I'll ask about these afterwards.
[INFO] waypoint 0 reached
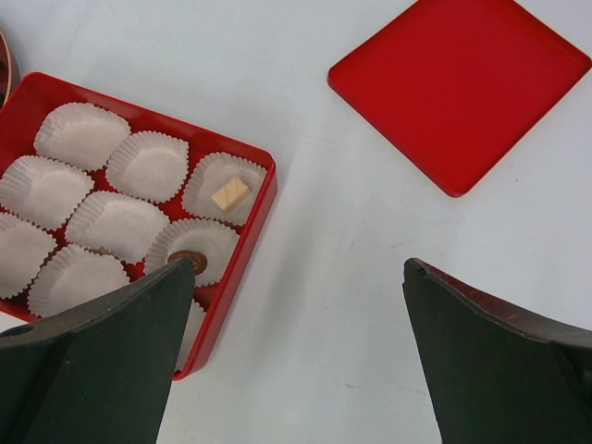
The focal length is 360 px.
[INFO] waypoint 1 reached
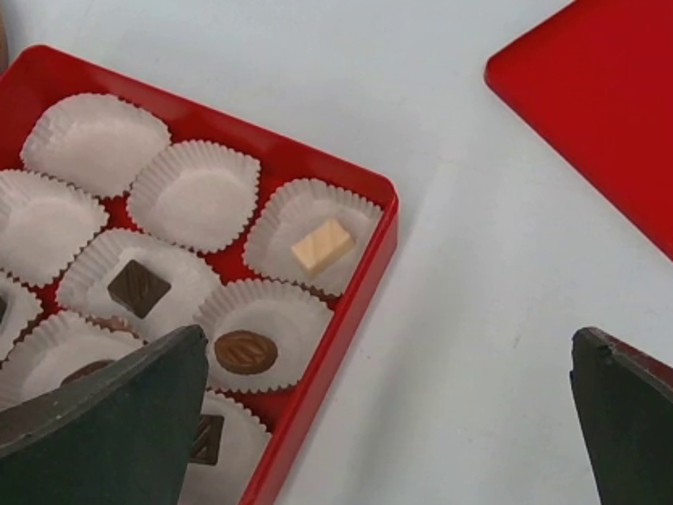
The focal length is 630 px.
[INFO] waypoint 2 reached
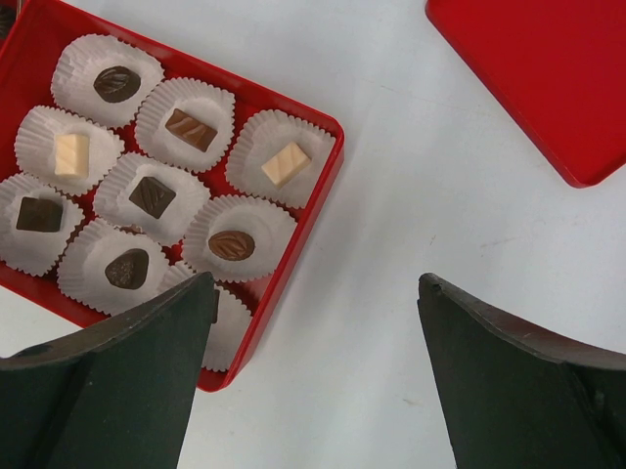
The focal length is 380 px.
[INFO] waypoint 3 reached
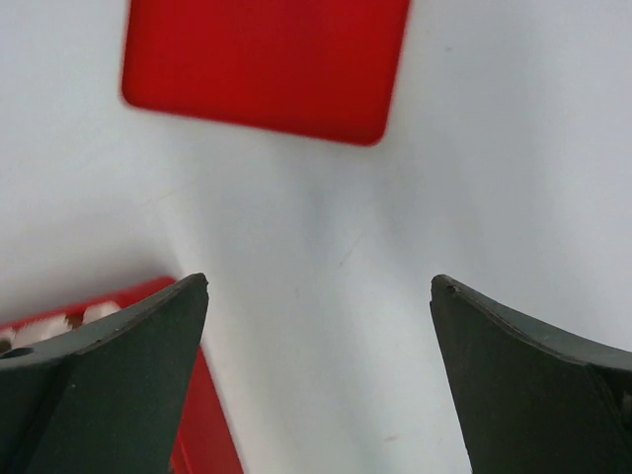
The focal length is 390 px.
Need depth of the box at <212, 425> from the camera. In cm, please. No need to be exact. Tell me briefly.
It's roughly 29cm from the lens.
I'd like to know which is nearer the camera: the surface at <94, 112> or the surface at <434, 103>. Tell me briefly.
Looks like the surface at <434, 103>.
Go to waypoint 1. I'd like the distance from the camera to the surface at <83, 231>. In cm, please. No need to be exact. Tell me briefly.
It's 39cm away.
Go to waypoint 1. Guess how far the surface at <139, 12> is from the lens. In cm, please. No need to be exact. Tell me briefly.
The depth is 48cm.
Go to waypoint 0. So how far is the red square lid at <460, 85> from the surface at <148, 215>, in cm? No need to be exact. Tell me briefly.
Roughly 36cm in a straight line.
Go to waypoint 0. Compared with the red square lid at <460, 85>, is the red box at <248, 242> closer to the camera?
Yes.
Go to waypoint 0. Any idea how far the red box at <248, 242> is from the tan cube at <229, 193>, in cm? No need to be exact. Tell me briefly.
Roughly 6cm.
